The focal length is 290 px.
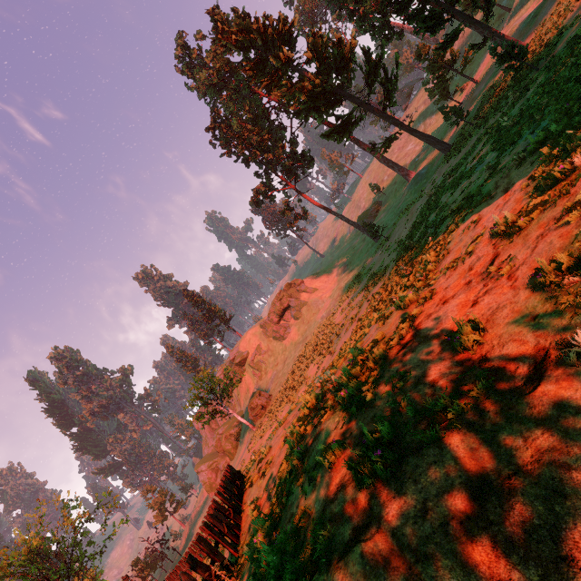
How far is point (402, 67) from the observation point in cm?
7519

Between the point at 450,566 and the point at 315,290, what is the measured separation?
4801 centimetres

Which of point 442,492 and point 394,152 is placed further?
point 394,152

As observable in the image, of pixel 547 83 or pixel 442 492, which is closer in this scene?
pixel 442 492

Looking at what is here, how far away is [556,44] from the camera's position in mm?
18938

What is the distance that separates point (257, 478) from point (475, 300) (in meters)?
9.92

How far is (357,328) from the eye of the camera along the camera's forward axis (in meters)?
20.7

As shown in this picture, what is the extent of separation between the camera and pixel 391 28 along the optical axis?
3256 cm

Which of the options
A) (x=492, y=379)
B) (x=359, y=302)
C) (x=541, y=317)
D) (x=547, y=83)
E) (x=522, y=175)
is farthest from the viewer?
(x=359, y=302)

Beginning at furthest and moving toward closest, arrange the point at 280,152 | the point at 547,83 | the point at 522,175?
the point at 280,152
the point at 547,83
the point at 522,175

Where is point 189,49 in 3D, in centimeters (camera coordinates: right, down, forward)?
(-1584, -3772, 4547)

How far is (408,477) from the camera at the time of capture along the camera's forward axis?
3600 millimetres

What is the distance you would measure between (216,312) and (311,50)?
46263 mm

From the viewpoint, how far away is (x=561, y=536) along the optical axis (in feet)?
7.73

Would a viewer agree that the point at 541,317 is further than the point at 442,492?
Yes

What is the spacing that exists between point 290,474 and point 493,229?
8.90 m

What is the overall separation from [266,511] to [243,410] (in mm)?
47024

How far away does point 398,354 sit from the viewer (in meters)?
6.55

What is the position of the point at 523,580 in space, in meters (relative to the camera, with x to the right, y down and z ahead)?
(1.83, 2.28, 2.29)

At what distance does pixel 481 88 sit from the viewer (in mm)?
31891

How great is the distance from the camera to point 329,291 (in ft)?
150

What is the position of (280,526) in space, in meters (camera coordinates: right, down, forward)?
(-0.19, 4.76, 5.85)

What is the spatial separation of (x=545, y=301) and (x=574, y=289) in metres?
0.50
